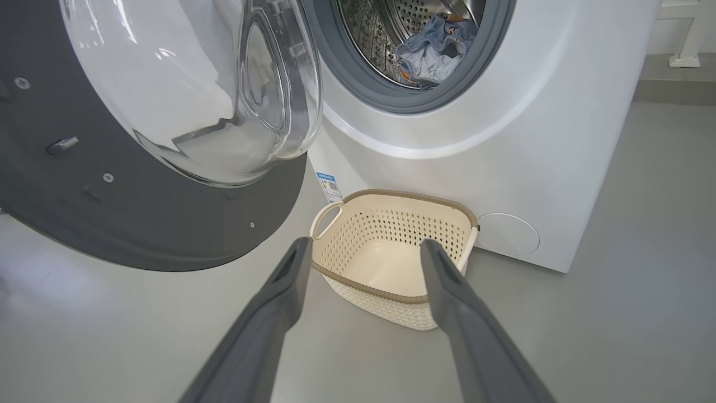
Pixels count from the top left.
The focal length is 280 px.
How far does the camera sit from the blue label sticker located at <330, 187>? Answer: 73.0 centimetres
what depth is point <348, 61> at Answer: 48.9 centimetres
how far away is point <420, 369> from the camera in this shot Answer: 42.0 centimetres
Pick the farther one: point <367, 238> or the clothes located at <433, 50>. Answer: Point <367, 238>
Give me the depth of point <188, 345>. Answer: 56.4 centimetres
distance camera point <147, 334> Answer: 61.3 centimetres
